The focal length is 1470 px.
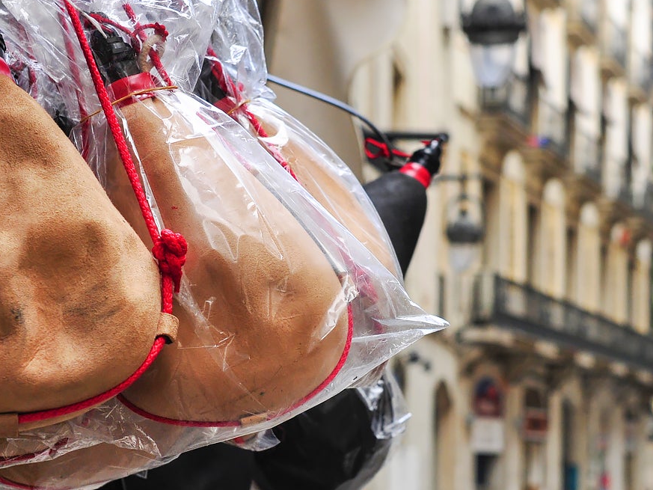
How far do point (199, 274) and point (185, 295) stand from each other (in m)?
0.03

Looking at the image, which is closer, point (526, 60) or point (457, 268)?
point (457, 268)

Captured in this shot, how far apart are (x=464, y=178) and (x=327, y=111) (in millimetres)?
11879

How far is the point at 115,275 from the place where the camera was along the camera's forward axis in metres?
1.46

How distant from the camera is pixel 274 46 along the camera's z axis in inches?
129

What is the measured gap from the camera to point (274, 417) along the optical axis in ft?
5.49

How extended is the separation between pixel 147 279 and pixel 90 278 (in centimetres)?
6

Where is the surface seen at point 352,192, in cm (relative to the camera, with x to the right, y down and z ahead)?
(3, -7, 196)

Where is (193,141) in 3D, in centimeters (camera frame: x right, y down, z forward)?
(-15, -12, 169)

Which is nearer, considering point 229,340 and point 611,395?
point 229,340

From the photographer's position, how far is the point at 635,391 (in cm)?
3940

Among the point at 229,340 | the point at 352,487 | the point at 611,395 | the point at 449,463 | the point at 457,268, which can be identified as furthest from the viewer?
the point at 611,395

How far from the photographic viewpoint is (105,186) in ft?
5.36

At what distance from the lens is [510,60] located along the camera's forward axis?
1107 cm

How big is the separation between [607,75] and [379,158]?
33842 millimetres

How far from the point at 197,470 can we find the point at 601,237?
3445 cm

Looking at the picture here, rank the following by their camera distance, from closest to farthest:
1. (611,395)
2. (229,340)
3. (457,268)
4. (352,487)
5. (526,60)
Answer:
1. (229,340)
2. (352,487)
3. (457,268)
4. (526,60)
5. (611,395)

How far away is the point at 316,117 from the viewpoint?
121 inches

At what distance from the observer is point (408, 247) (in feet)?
8.01

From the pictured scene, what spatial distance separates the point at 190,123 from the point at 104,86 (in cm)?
11

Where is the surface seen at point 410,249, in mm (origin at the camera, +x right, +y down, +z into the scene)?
(140, 8, 2464)

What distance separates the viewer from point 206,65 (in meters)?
2.00

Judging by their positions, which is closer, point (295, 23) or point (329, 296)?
point (329, 296)
